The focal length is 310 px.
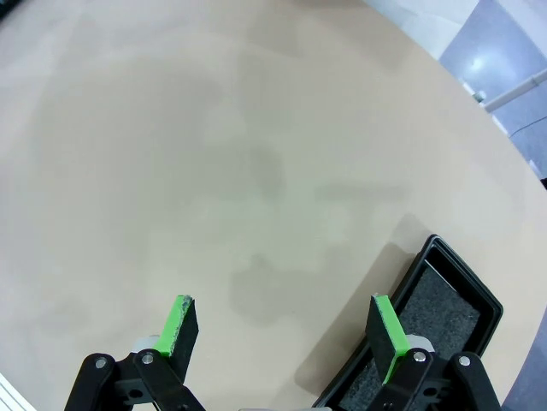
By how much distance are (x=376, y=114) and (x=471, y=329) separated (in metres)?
0.248

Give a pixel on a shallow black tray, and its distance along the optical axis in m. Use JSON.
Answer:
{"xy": [461, 268], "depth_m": 0.257}

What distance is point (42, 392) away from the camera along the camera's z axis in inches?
7.68

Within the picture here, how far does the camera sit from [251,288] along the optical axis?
246 mm

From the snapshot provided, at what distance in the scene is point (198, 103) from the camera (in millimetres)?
262

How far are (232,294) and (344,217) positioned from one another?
4.63 inches

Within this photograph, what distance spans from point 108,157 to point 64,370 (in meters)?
0.200

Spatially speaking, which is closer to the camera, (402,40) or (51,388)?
(51,388)

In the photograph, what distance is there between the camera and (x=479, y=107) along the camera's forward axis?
324 mm

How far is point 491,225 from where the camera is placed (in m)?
0.297

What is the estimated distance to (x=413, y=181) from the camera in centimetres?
28.5

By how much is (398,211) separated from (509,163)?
207mm

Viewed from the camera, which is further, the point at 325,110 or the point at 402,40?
the point at 402,40

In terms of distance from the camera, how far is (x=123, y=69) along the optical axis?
0.255 meters

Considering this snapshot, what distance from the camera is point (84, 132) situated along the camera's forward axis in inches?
9.48

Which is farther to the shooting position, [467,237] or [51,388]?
[467,237]

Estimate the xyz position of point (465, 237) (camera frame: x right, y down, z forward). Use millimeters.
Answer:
(206, 28, 287)

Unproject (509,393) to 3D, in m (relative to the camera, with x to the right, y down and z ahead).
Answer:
(0.327, 0.252, 0.280)
